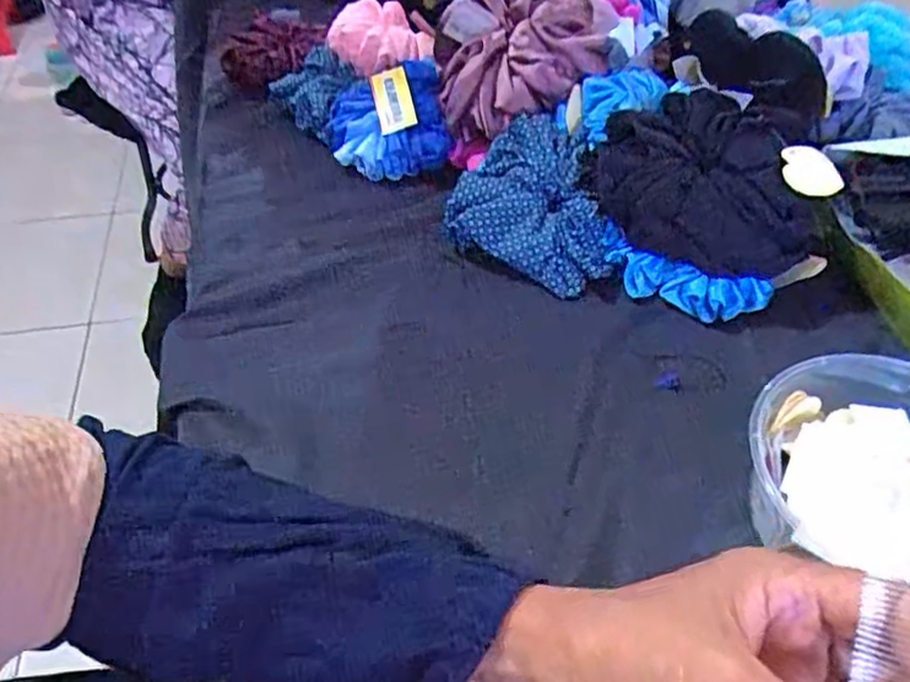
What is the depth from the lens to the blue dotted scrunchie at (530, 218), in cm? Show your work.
Edge pixels: (545, 114), (546, 290)
Real span across the view ≈ 12.7 cm
Apparent span = √((546 − 545)² + (290 − 114)²) = 176 px
Focal length ≈ 720 px
Distance from the camera = focal length × real span ÷ apparent span = 720 × 12.7 ÷ 176 = 52.0 cm
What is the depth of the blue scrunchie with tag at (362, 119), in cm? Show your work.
Edge pixels: (328, 136), (450, 136)
Real span across the view ≈ 10.2 cm
Apparent span = 450 − 328 = 122 px
Distance from the camera = focal length × real span ÷ apparent span = 720 × 10.2 ÷ 122 = 60.2 cm
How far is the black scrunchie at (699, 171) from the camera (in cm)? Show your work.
Edge pixels: (592, 197), (806, 198)
Real span across the view ≈ 14.8 cm
Apparent span = √((806 − 592)² + (198 − 197)²) = 214 px
Distance from the camera = focal length × real span ÷ apparent span = 720 × 14.8 ÷ 214 = 49.8 cm
